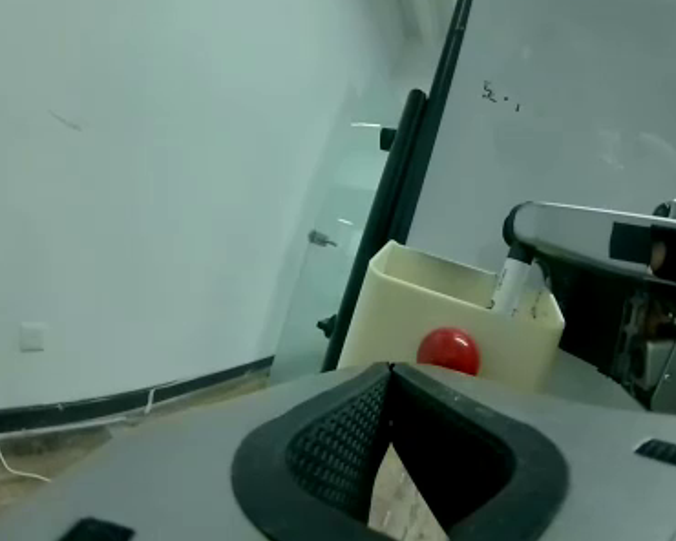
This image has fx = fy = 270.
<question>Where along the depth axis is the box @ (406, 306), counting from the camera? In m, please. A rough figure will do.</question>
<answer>approx. 0.15 meters</answer>
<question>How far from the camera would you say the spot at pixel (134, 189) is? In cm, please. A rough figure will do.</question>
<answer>approx. 96 centimeters</answer>
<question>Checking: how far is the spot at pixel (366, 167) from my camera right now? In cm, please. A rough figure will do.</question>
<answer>approx. 211 centimeters</answer>
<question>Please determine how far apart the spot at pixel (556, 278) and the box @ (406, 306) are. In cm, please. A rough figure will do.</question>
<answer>approx. 11 centimeters</answer>
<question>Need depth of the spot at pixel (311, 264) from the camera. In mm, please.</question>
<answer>approx. 2083 millimeters</answer>
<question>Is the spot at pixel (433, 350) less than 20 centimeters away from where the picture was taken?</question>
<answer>yep</answer>
